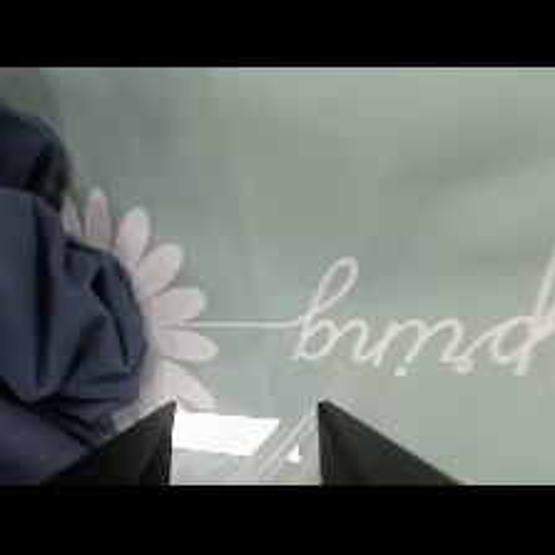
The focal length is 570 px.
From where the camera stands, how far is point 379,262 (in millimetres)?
193

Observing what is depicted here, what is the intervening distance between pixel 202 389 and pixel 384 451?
11.3 centimetres

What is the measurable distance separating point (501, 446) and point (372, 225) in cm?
8.5

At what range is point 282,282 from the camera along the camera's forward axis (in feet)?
0.694

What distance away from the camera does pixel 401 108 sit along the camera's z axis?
0.177m

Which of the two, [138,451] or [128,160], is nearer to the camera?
[138,451]

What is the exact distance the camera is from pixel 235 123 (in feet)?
0.666

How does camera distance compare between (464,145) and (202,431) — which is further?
(202,431)

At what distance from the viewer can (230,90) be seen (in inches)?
7.90

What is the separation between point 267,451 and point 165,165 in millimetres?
125

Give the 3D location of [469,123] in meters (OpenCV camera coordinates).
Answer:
(0.055, -0.044, 0.170)

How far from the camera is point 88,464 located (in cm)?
13.5

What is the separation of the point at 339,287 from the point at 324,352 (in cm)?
2.6

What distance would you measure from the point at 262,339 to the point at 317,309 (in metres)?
0.028

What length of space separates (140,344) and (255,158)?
0.320ft

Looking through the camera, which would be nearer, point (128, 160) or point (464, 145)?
point (464, 145)

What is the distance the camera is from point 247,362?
0.752 ft

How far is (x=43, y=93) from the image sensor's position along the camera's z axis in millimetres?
238

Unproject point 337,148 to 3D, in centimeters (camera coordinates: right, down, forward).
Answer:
(1.9, -4.2, 18.9)

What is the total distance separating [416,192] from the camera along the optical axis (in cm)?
18.1

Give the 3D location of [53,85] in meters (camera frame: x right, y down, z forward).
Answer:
(-0.092, -0.079, 0.235)
